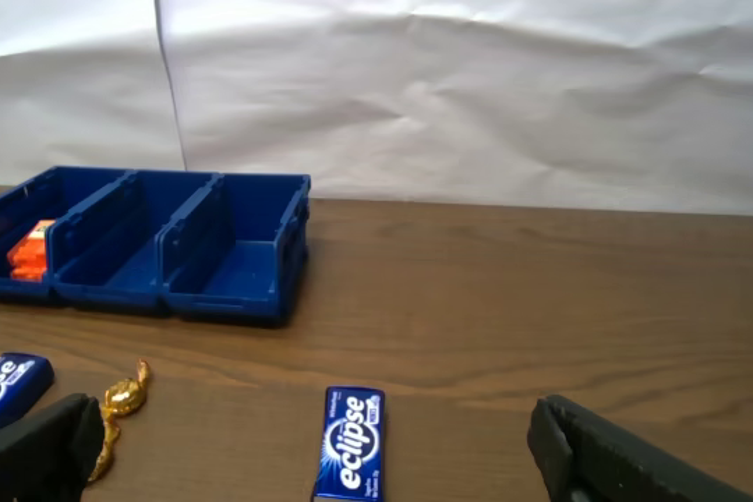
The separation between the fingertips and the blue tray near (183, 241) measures 32.2 cm.
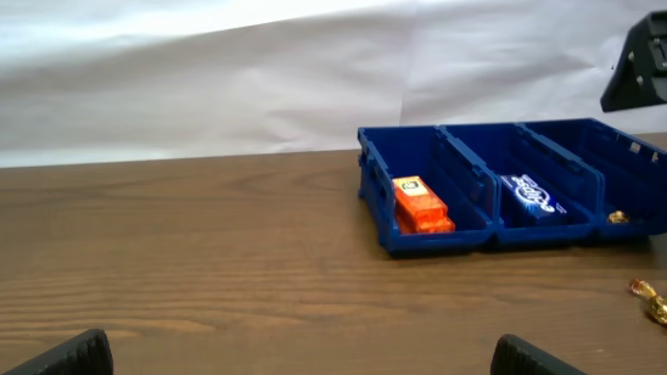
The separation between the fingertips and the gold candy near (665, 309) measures 36.4 cm.
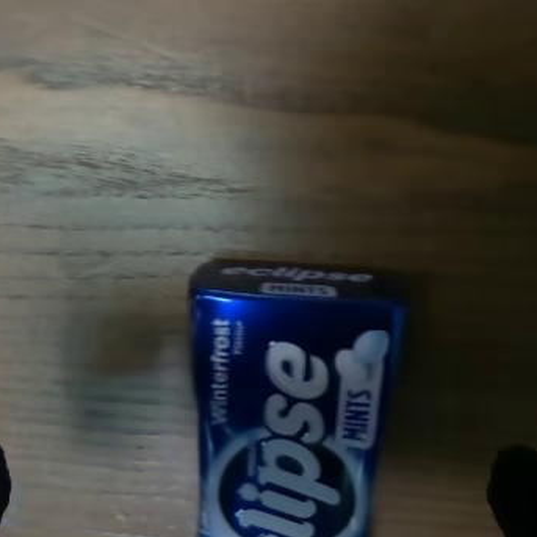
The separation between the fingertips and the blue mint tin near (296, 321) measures 2.7 cm.
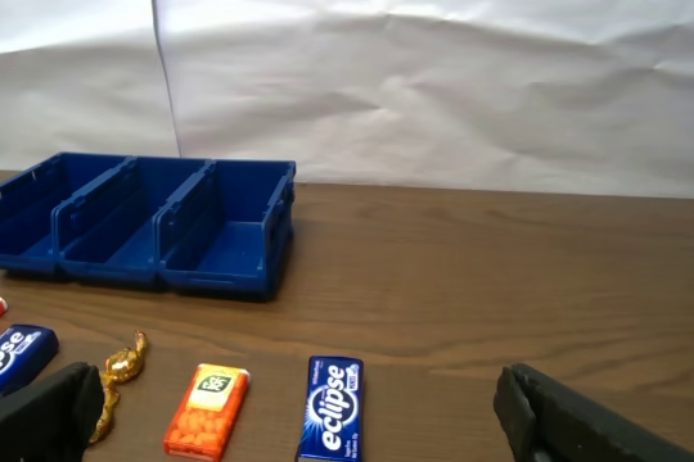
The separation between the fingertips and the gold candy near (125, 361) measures 25.9 cm.
